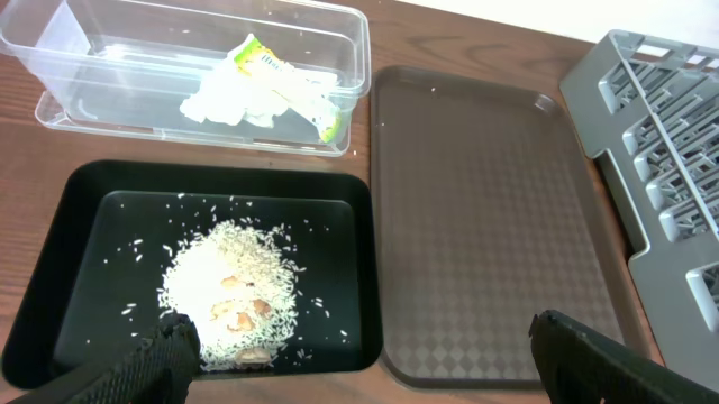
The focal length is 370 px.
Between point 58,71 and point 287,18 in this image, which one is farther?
point 287,18

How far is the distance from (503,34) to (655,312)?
47.6 cm

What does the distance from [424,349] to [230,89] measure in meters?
0.308

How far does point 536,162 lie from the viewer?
1.627ft

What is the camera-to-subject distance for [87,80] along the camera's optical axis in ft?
1.075

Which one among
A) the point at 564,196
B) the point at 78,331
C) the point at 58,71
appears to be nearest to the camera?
the point at 78,331

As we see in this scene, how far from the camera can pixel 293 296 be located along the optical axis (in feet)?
1.119

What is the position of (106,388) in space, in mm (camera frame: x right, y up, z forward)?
(-45, -32, 63)

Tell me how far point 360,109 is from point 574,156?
1.023 ft

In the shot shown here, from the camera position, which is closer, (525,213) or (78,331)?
(78,331)

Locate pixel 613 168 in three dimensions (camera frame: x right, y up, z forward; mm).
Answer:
(333, 44, 478)

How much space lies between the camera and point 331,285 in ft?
1.164

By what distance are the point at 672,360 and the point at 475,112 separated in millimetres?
365

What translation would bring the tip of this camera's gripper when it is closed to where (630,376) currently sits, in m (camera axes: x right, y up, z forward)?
(0.047, 0.004, -0.033)

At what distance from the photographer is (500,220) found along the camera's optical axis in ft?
1.429

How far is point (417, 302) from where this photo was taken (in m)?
0.366

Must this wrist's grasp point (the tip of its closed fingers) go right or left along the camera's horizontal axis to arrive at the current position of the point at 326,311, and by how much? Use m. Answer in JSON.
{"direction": "left", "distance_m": 0.033}

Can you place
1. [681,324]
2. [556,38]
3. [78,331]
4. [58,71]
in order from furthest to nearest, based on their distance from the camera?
[556,38] → [681,324] → [58,71] → [78,331]

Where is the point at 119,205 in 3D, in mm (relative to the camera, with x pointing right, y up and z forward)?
(-234, -3, 349)

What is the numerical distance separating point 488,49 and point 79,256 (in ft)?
1.994

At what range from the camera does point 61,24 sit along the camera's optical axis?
360 millimetres

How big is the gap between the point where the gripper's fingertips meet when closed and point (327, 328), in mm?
255

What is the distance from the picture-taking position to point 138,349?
72 millimetres

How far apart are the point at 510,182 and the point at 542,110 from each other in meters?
0.162

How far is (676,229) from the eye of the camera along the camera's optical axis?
0.398 meters

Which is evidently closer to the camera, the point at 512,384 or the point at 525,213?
the point at 512,384

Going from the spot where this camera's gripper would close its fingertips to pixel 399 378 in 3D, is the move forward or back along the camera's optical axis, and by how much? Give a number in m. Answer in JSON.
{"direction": "forward", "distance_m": 0.230}
